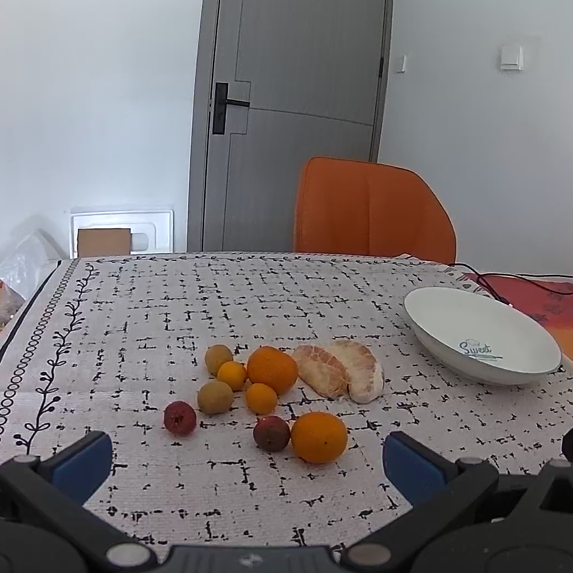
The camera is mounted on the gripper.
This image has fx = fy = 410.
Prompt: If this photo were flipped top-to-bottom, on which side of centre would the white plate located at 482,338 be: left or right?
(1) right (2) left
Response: (1) right

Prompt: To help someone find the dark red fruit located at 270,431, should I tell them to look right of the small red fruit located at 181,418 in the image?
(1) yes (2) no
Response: (1) yes

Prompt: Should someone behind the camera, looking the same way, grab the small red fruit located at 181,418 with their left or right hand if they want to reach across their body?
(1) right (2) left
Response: (1) right

